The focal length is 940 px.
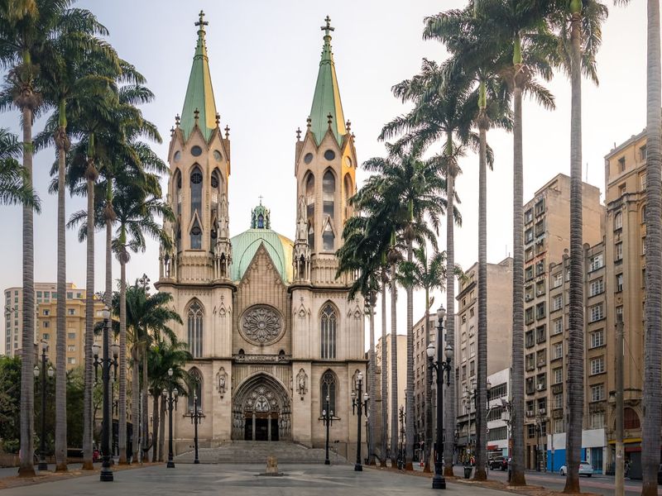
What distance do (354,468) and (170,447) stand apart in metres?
11.5

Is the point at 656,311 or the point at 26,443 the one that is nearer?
the point at 656,311

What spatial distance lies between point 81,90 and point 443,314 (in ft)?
59.1

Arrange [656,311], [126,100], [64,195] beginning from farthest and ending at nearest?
[126,100]
[64,195]
[656,311]

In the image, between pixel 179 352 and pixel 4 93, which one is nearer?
pixel 4 93

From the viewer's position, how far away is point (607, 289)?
70688mm

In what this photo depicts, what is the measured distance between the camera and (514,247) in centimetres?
3531

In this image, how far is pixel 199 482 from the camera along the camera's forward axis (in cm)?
3488

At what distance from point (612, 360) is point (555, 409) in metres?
11.9

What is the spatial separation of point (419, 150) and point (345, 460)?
3701 cm

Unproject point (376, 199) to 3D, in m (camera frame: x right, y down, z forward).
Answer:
(2.86, -3.07, 59.53)

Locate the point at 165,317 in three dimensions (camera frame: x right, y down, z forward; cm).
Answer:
(-1094, 458, 6231)

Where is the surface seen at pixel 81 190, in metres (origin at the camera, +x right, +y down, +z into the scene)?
(-13.58, -3.13, 51.16)

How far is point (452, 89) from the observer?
4247 cm

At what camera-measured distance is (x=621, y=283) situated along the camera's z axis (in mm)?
68875

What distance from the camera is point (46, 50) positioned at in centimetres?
3731

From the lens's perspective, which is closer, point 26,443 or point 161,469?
point 26,443

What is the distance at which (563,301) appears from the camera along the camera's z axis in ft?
260

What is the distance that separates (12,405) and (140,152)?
98.7 ft

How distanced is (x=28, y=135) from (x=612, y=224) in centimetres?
4690

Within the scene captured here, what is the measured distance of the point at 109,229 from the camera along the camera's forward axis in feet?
165

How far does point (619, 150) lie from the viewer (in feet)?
233

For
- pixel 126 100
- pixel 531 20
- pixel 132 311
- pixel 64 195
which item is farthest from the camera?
pixel 132 311
